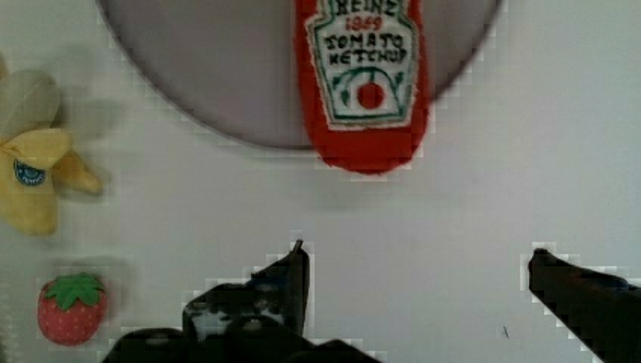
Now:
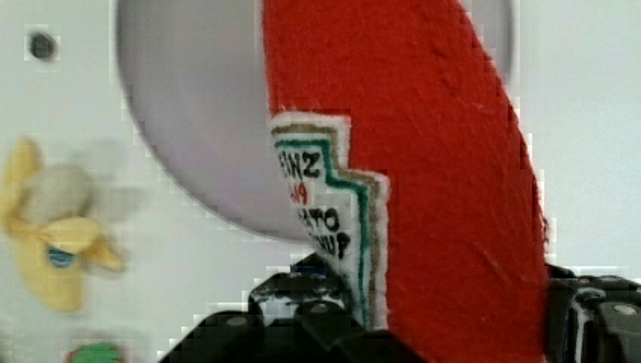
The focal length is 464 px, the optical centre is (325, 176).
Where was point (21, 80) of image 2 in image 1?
out of view
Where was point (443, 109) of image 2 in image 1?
out of view
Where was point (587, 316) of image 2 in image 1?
on the gripper
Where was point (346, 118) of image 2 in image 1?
out of view
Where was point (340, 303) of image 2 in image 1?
on the gripper
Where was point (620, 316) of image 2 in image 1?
on the gripper
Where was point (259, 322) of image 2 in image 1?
on the gripper
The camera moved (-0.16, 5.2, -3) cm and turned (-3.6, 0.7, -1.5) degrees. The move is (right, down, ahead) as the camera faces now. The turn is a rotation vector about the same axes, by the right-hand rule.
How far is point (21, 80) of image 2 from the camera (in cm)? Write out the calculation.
Match in image 1: out of view, so can't triangulate
Depth ≈ 32.1 cm
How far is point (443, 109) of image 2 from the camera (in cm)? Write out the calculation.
Match in image 1: out of view, so can't triangulate
Depth ≈ 11.5 cm
